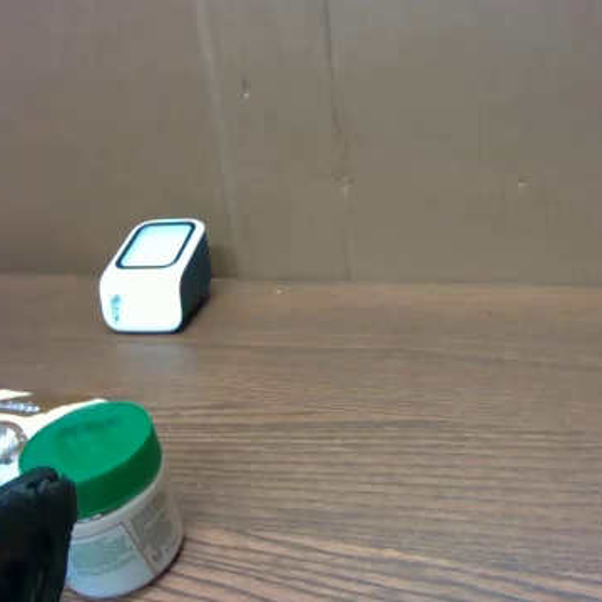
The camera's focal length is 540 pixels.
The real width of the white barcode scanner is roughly 0.11 m.
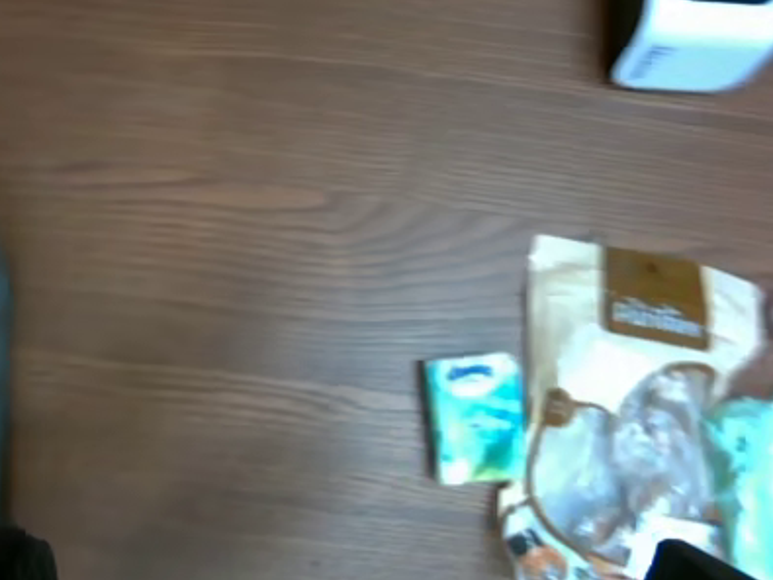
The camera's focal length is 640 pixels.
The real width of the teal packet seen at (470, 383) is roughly 0.05 m.
